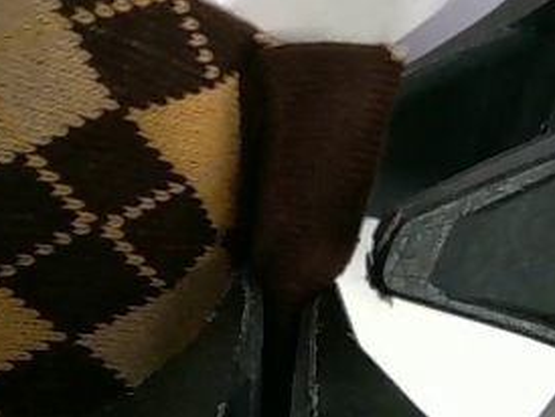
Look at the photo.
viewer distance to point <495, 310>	0.127 metres
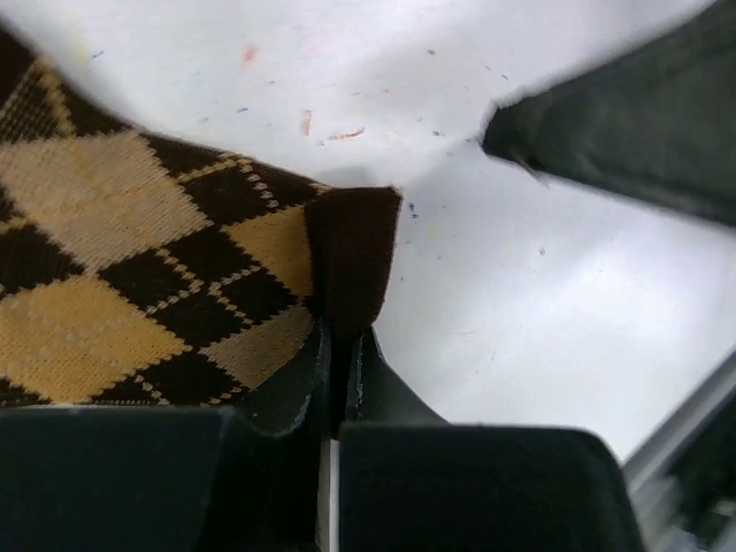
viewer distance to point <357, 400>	0.083 metres
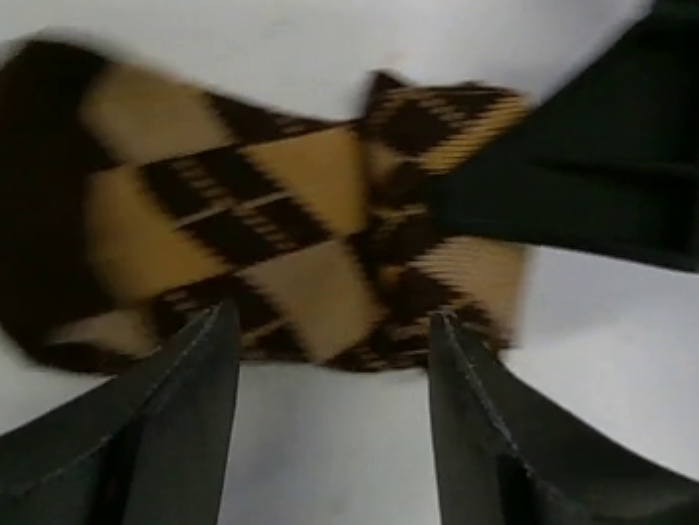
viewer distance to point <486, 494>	0.083 metres
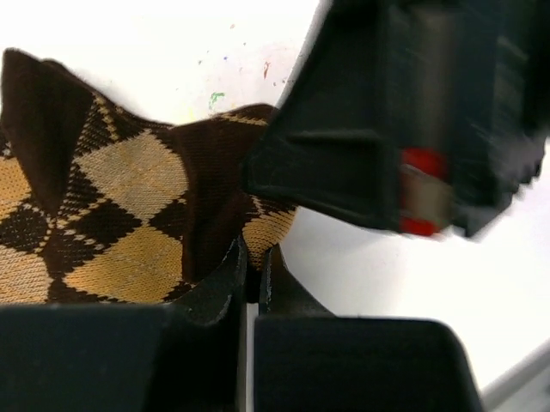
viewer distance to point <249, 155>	0.142 metres
